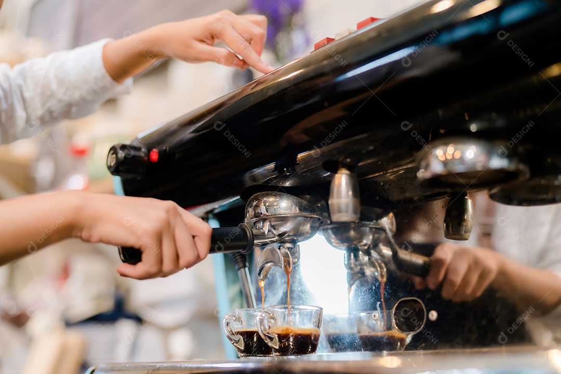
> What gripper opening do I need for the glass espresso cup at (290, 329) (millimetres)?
61 mm
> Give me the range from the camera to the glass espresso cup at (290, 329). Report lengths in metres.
0.878 m
